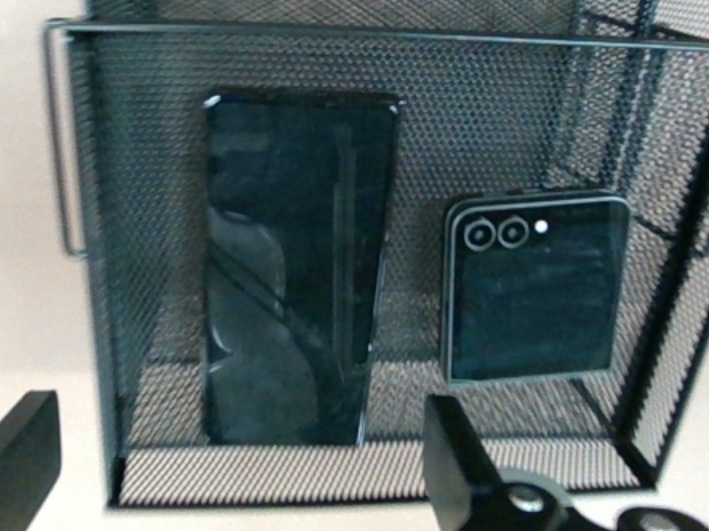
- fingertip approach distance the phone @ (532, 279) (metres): 0.08
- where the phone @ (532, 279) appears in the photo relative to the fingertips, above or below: above
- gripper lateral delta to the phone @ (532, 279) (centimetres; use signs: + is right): 11
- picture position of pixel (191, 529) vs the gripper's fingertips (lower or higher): lower
